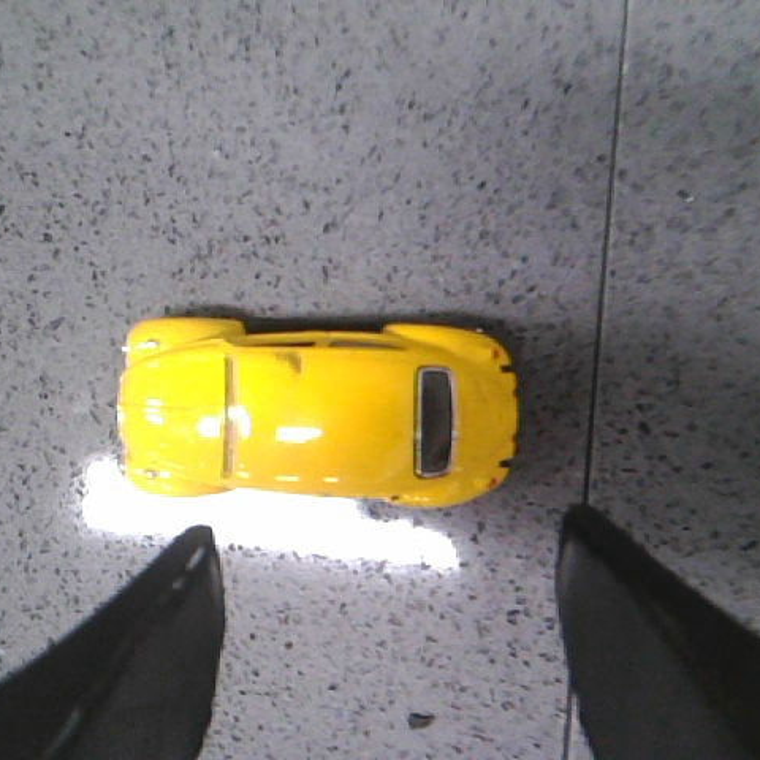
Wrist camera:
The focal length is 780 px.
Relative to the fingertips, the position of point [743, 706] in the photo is lower.
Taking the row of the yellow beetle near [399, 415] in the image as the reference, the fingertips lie below it.
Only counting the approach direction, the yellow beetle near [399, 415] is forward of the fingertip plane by 6.9 cm.
